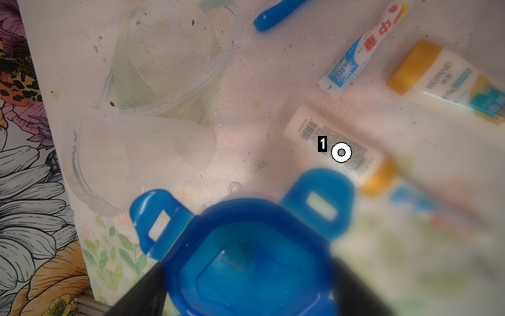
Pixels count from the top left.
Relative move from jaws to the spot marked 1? right 9.7 centimetres, up 1.5 centimetres, forward 11.0 centimetres
